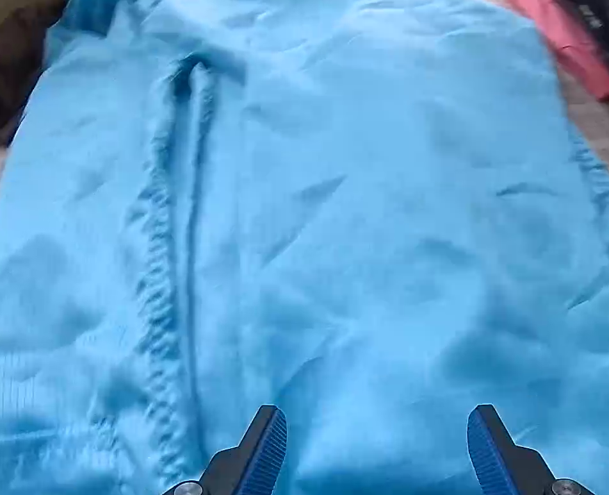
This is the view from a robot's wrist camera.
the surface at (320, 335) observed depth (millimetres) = 168
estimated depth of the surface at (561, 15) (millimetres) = 264
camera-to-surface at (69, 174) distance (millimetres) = 247
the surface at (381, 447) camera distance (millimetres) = 137
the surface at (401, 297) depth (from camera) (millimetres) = 167
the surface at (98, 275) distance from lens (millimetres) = 200
